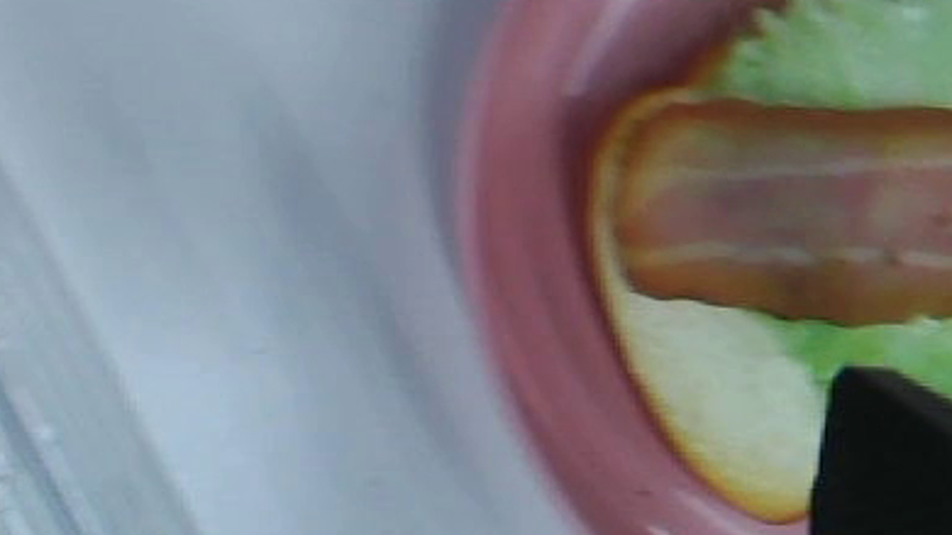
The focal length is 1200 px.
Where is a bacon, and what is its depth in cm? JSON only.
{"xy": [882, 216], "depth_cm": 25.4}
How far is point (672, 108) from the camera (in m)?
0.256
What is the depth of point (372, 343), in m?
0.287
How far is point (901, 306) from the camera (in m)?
0.255
